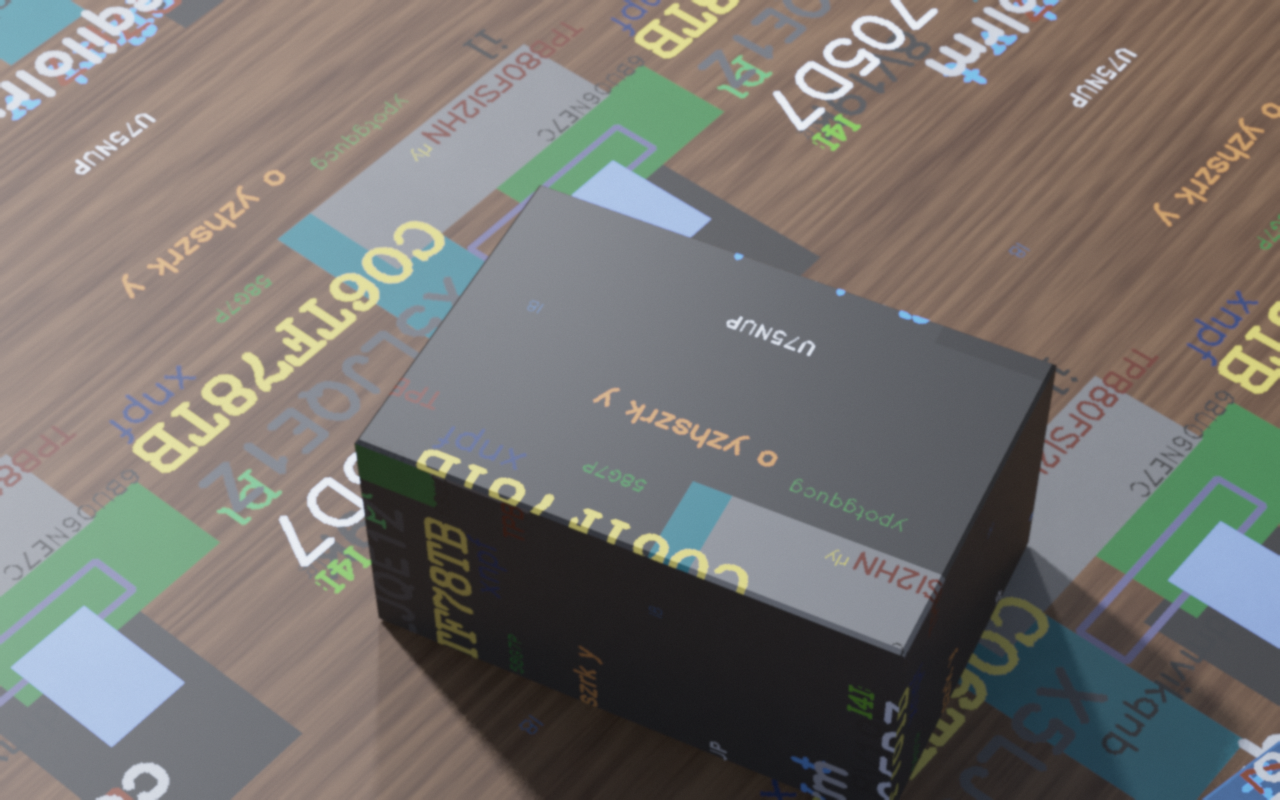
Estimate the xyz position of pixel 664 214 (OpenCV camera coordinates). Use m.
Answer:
(0.006, -0.044, 0.664)

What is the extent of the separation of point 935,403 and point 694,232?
128mm

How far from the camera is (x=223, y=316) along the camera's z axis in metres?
0.644

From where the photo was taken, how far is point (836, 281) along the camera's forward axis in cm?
65.0

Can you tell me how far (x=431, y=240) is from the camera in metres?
0.659

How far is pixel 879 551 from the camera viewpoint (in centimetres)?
52.4

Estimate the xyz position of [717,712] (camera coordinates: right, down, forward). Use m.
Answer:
(0.015, 0.062, 0.553)

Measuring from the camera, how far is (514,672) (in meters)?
0.578

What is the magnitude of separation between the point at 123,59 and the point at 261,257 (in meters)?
0.079

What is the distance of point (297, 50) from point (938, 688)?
0.828ft

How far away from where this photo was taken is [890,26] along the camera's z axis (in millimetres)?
706

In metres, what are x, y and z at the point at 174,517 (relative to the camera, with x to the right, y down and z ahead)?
(-0.101, 0.026, 0.607)

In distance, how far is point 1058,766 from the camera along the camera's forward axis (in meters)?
0.563

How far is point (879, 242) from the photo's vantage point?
2.157 feet

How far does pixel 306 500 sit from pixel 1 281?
101mm

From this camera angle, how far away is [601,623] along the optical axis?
0.549 m

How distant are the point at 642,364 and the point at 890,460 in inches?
2.12
